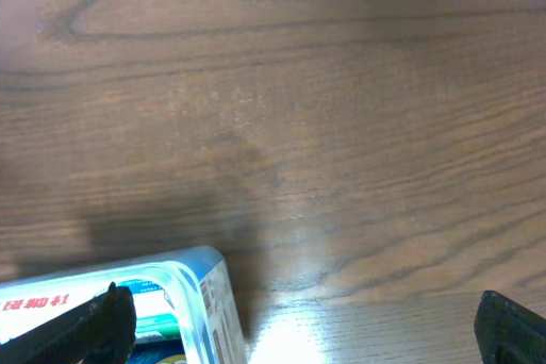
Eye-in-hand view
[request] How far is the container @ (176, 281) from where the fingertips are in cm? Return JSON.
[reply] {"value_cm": 11.4}
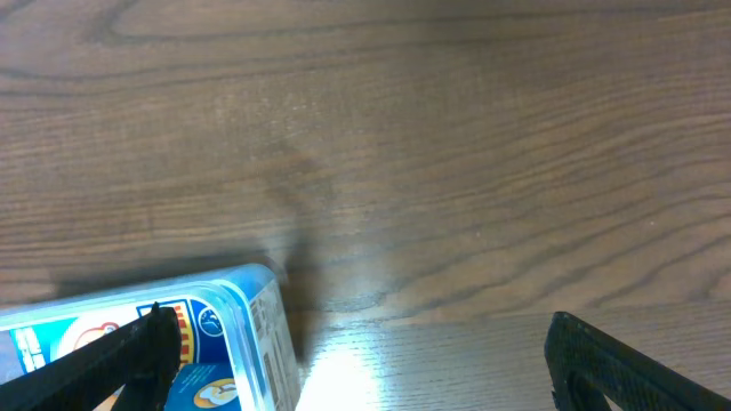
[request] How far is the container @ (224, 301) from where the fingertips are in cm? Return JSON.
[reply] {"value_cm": 11.5}
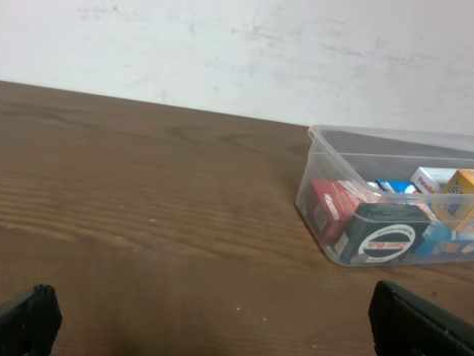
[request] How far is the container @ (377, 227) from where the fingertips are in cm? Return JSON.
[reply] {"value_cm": 25.3}
